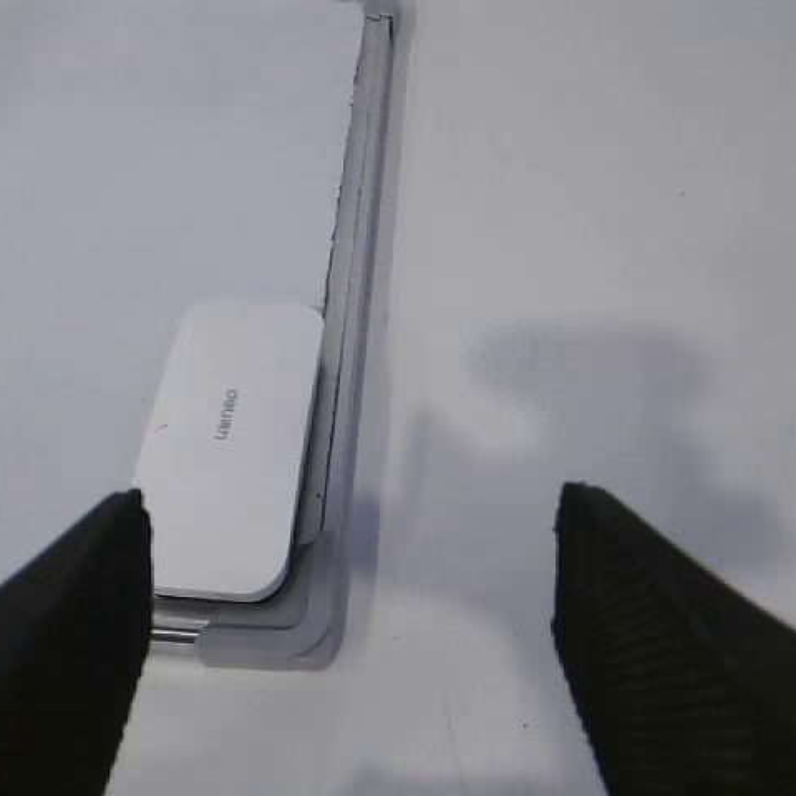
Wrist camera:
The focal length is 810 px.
distance from camera to the white eraser? (in millimeters)
=> Close to 301 millimeters.
How far across, left or right, is the white eraser from the jaws? (in millimeters)
=> It comes to 44 millimeters left.
